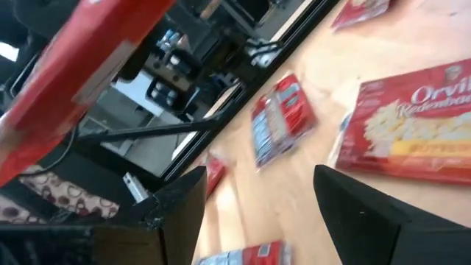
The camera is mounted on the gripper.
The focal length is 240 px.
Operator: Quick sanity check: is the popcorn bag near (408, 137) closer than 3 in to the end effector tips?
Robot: no
